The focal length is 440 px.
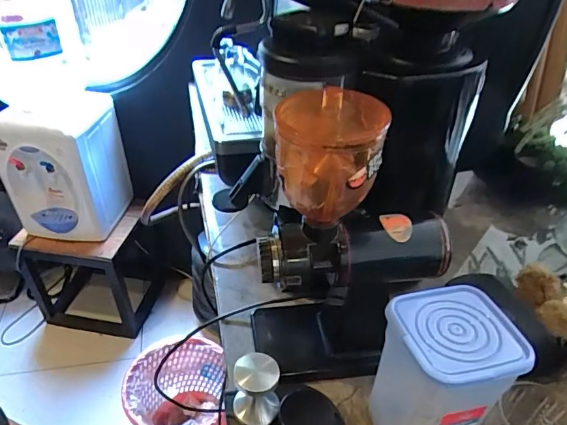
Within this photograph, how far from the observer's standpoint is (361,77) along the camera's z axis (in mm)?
528

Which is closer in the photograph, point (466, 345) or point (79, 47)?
point (466, 345)

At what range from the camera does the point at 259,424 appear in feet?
1.637

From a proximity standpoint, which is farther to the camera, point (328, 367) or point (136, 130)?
point (136, 130)

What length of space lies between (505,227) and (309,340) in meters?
0.550

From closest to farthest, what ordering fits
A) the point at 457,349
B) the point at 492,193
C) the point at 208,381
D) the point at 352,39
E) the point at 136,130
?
1. the point at 457,349
2. the point at 352,39
3. the point at 492,193
4. the point at 208,381
5. the point at 136,130

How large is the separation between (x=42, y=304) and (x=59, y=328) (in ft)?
0.394

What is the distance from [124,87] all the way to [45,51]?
0.407 meters

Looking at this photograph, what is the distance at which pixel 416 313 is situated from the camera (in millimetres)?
433

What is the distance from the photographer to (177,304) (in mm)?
1907

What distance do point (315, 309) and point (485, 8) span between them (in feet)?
1.378

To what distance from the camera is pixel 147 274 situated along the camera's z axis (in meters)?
2.005

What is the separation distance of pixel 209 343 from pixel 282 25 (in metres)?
1.052

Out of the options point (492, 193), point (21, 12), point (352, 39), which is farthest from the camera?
point (21, 12)

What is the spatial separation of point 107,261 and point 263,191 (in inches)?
41.93

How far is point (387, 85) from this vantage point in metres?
0.545

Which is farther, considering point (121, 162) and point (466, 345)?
point (121, 162)

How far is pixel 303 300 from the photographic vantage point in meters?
0.667

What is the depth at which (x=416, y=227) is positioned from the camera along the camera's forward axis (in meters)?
0.523

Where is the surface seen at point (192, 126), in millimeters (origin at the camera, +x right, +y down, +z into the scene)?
(-303, -277, 1454)

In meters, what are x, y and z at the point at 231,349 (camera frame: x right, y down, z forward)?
(-0.077, 0.200, 0.622)

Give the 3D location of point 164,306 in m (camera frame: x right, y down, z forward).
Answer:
(-0.533, 0.421, 1.899)

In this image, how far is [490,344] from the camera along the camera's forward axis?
0.399 meters
